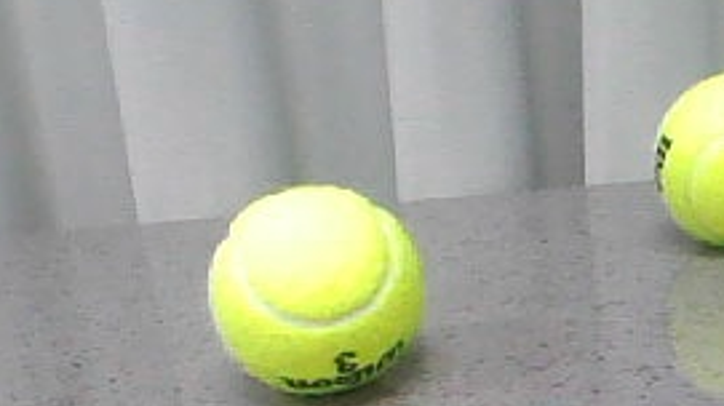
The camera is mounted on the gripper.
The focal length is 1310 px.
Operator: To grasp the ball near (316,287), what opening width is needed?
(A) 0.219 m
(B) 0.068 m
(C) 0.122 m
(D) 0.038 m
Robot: B
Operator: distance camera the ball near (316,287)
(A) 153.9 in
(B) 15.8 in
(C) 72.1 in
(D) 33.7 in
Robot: B
